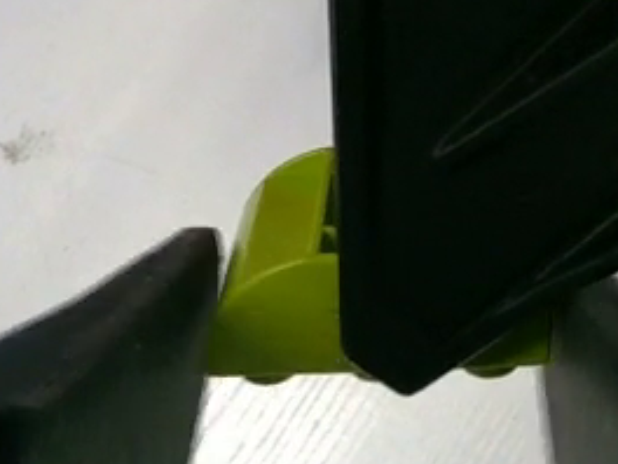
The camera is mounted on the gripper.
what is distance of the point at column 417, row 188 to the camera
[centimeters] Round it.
10 centimeters
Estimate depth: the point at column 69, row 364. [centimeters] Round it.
10 centimeters
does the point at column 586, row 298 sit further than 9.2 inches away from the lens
no
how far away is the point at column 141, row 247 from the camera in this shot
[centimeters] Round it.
36 centimeters
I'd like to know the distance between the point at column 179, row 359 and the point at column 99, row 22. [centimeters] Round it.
28 centimeters
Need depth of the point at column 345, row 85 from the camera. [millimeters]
92 millimeters
